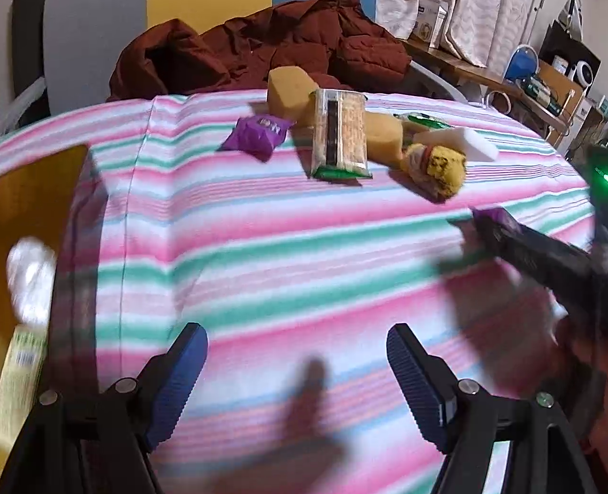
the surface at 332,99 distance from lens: 269 mm
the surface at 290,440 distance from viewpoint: 126 mm
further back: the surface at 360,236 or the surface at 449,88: The surface at 449,88
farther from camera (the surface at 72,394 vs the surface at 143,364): The surface at 143,364
